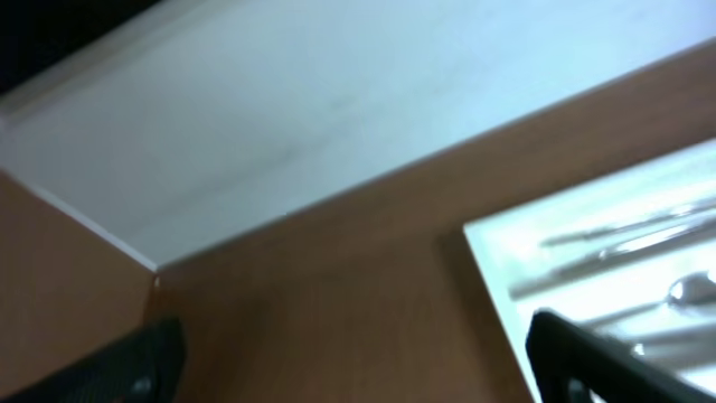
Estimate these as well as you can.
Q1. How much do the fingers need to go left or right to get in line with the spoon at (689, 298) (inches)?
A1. right: 13.4 inches

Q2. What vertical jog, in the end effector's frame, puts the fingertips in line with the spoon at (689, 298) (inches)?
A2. down: 7.0 inches

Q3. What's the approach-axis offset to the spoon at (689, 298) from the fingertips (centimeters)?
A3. 21.9 centimeters

